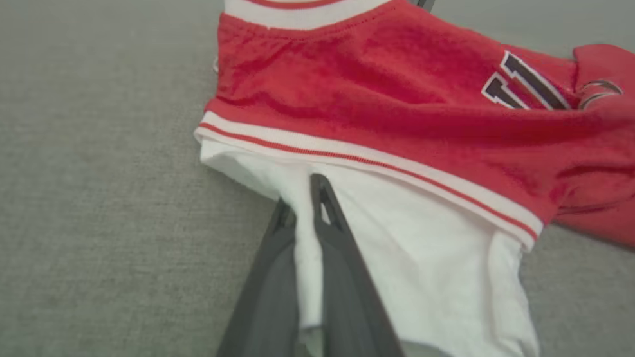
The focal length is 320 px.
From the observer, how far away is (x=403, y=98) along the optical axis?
6.31 inches

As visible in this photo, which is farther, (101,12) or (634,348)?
(101,12)

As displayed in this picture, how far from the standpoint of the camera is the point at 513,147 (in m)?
0.15

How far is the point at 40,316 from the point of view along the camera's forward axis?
0.10 metres

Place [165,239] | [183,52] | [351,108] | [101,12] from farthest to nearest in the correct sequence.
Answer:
[101,12], [183,52], [351,108], [165,239]

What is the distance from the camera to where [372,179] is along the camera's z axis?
146mm

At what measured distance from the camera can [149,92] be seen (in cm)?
18.1

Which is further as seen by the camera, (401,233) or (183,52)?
(183,52)

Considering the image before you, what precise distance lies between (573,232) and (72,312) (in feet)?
0.71

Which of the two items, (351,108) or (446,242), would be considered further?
(351,108)

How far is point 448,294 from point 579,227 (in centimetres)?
8.7

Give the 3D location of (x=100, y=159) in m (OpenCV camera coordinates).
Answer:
(-0.102, -0.009, 0.145)

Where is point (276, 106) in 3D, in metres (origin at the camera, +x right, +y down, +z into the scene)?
(-0.021, -0.038, 0.163)

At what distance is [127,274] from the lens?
0.378ft

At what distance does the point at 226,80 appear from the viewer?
164 mm

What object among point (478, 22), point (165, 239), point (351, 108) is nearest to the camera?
point (165, 239)

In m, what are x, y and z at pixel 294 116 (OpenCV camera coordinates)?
(-0.012, -0.032, 0.163)

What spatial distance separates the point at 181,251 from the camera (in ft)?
0.40

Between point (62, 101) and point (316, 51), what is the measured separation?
0.14 m

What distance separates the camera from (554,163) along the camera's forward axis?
144mm

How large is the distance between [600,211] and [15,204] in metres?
0.26

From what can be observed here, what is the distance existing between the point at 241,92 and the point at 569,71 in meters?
0.26

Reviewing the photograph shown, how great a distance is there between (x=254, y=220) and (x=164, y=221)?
0.04 metres
